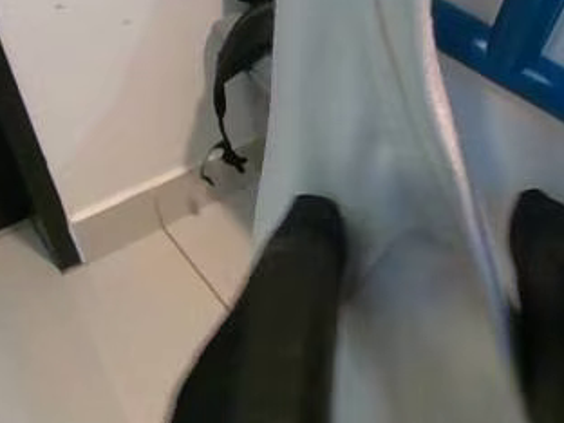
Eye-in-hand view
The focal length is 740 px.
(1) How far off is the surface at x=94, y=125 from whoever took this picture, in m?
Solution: I'd say 1.009 metres.
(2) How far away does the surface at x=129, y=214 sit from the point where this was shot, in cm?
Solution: Depth: 112.6 centimetres.
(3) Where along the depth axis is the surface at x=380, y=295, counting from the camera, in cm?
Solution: Looks like 10.4 centimetres.
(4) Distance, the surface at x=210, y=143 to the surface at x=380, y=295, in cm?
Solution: Estimated: 104.4 centimetres.
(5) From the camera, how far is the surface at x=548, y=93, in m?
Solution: Somewhere near 0.098 metres.
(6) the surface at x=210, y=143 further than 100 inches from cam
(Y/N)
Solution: N
